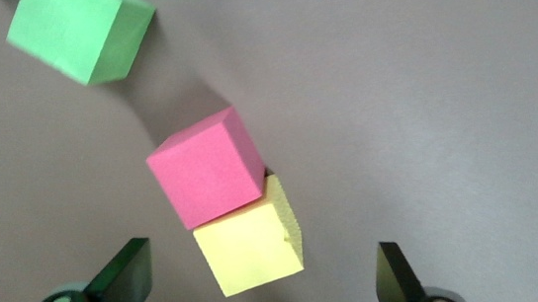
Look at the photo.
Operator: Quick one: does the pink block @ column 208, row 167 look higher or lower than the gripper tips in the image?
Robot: Higher.
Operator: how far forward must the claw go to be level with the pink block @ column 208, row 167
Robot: Approx. 0.10m.
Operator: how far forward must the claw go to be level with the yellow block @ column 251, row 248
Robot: Approx. 0.11m.
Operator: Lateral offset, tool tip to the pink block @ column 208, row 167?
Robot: 0.04m to the left.
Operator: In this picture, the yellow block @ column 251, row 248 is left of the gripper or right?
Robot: Left.
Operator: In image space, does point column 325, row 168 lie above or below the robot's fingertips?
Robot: Above.
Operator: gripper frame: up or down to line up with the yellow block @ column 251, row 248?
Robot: Down.
